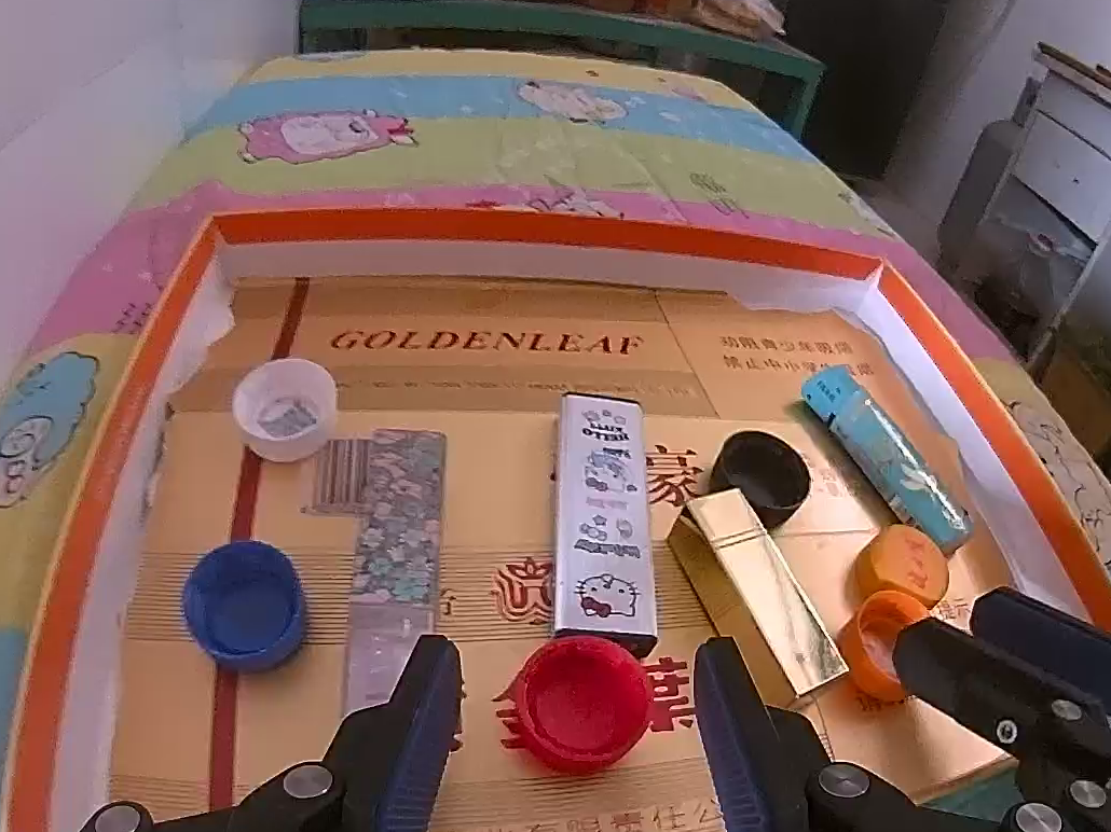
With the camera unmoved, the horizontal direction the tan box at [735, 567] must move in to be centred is left.
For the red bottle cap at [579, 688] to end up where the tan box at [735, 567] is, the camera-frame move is 4 cm right, 3 cm up and 2 cm forward.
